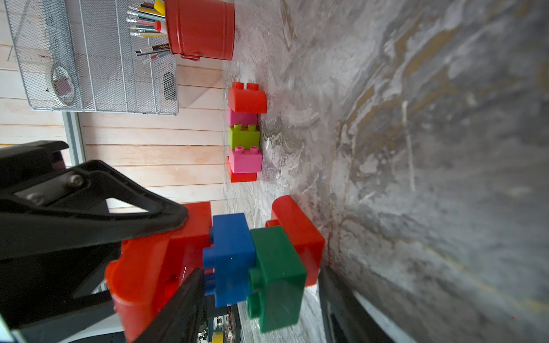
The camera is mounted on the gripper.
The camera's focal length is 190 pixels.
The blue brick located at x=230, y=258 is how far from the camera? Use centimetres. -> about 8.3 cm
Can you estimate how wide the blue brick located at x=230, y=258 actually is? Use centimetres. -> about 2.3 cm
